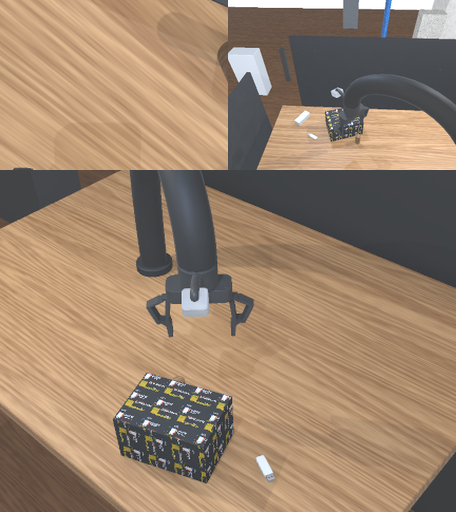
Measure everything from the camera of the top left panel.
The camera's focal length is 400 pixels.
i need the depth for point (x=60, y=30)
Answer:
307 millimeters
Checking: how far is point (x=177, y=81) from my camera right now?
Answer:
309 millimeters
Please give distance of point (x=184, y=149) from point (x=182, y=61).
Answer:
78 millimeters
depth from camera for point (x=182, y=61)
Answer:
303 millimeters
What's the camera depth reading for point (x=184, y=149)?
Answer:
329 millimeters
